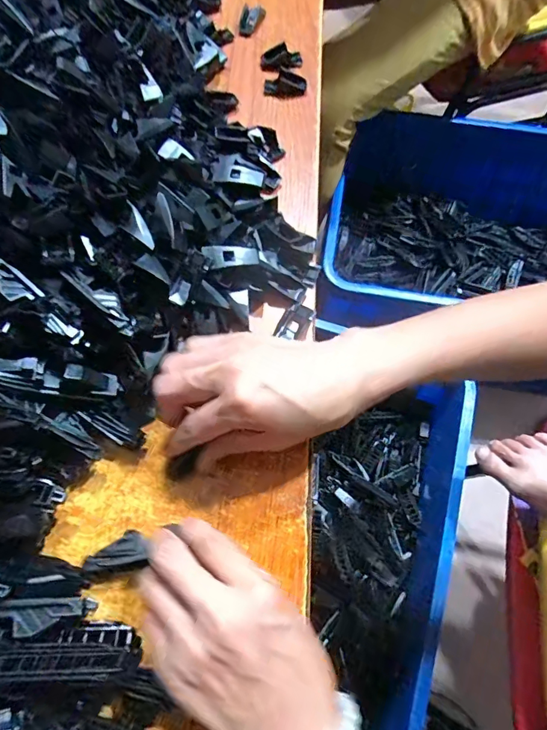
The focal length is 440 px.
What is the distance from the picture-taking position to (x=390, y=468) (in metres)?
0.670

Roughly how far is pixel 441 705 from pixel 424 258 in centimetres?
73.1

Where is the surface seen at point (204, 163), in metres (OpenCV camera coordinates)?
(-0.056, -0.163, 0.354)

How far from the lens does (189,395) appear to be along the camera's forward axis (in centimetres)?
24.3

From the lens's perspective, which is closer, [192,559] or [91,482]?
[192,559]

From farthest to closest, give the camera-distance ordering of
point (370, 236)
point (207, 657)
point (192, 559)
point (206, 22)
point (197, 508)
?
point (370, 236) > point (206, 22) > point (197, 508) > point (192, 559) > point (207, 657)

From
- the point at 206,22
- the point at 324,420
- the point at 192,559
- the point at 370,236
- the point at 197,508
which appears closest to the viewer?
the point at 192,559

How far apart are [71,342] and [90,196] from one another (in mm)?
96

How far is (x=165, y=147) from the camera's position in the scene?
345 mm

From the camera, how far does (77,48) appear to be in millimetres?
330

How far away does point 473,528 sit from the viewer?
2.688 ft

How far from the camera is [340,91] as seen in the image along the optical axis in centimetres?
63.7

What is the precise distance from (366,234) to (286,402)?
0.657 metres

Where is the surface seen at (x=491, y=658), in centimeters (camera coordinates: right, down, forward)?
(37.6, 50.4, 74.6)

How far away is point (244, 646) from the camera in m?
0.188

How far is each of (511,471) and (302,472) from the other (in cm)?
31.3

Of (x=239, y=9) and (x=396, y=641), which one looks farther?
(x=396, y=641)

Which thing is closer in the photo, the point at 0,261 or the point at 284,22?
the point at 0,261

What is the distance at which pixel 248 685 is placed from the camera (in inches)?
7.45

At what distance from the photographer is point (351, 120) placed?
644mm

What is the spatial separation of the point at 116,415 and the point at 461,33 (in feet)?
2.448

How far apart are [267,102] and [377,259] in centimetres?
40.2

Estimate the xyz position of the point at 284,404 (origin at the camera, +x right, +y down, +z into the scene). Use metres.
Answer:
(0.006, 0.021, 0.231)
